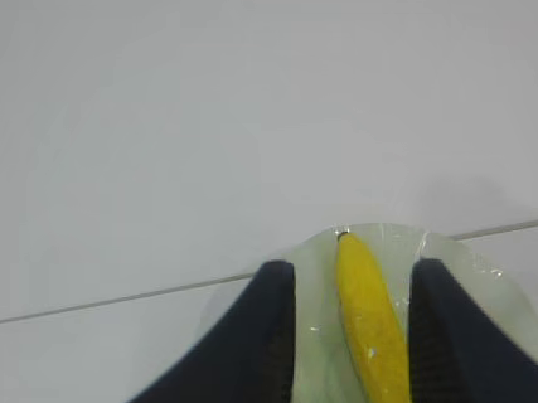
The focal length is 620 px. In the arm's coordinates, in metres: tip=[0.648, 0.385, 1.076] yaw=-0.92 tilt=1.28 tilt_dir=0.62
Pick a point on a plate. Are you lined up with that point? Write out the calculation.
Plate: at (504, 301)
Spot straight below the gripper: below the image
Gap right in the image ≈ 0.155 m
Gap up in the image ≈ 0.223 m
Image right, in the arm's axes = (cos(yaw), sin(yaw)) = (cos(-0.92), sin(-0.92)) = (0.606, -0.796)
Image up, in the arm's axes = (-sin(yaw), cos(yaw)) = (0.796, 0.606)
Move = gap right × image right + gap up × image up = 0.155 × (0.606, -0.796) + 0.223 × (0.796, 0.606) = (0.271, 0.012) m
Target = tip + move = (0.648, 0.385) + (0.271, 0.012) = (0.919, 0.397) m
Length of the move = √(0.271² + 0.012²) = 0.271 m
Lined up (within 0.02 m)? 0.271 ≥ 0.02, so no
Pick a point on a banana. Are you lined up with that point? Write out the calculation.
Banana: at (374, 339)
Spot straight below the gripper: below the image
Gap right in the image ≈ 0.056 m
Gap up in the image ≈ 0.185 m
Image right, in the arm's axes = (cos(yaw), sin(yaw)) = (cos(-0.92), sin(-0.92)) = (0.606, -0.796)
Image up, in the arm's axes = (-sin(yaw), cos(yaw)) = (0.796, 0.606)
Move = gap right × image right + gap up × image up = 0.056 × (0.606, -0.796) + 0.185 × (0.796, 0.606) = (0.181, 0.068) m
Target = tip + move = (0.648, 0.385) + (0.181, 0.068) = (0.829, 0.453) m
Length of the move = √(0.181² + 0.068²) = 0.193 m
Lined up (within 0.02 m)? 0.193 ≥ 0.02, so no
